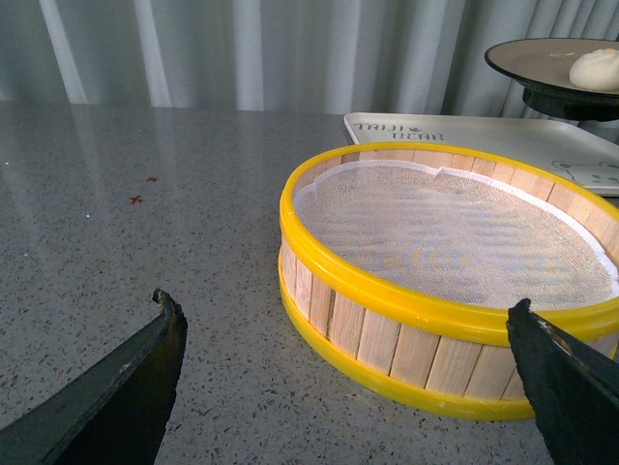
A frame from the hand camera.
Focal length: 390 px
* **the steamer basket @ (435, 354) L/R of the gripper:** right
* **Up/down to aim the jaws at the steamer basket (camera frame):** down
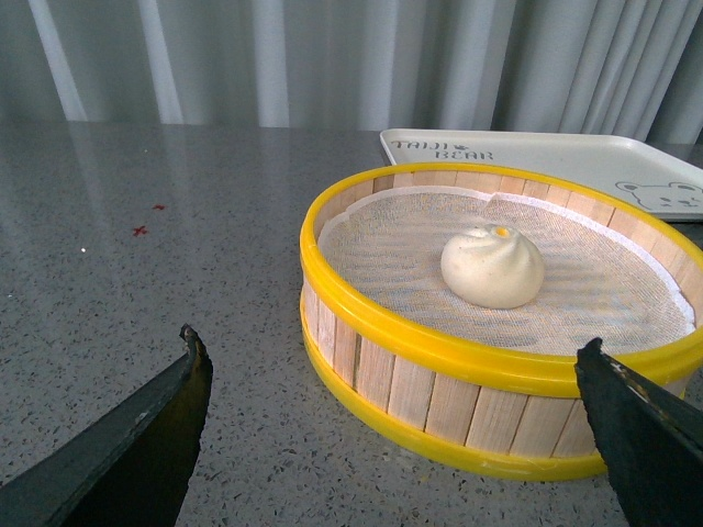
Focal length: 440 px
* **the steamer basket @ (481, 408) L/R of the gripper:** right
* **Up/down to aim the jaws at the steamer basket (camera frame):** down
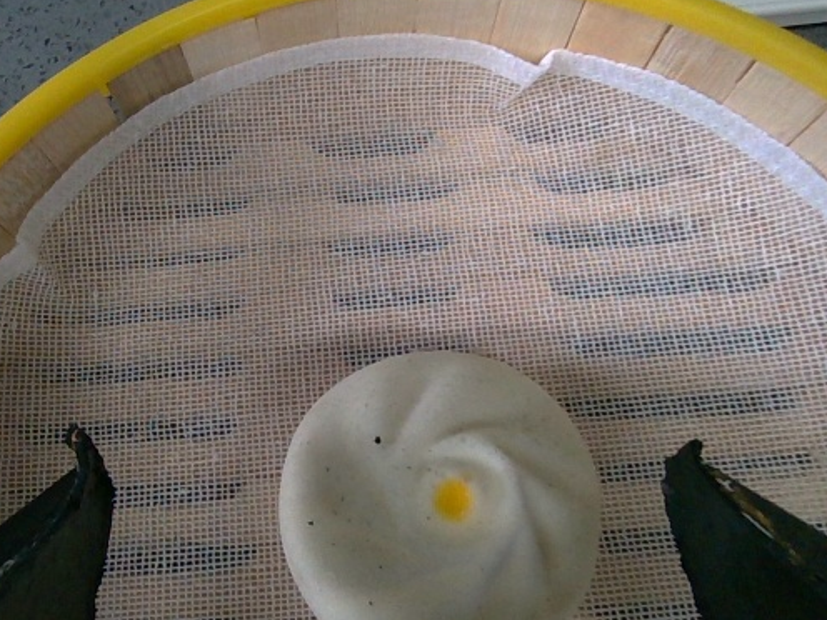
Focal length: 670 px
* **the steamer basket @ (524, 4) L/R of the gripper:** right
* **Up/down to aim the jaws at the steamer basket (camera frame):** up
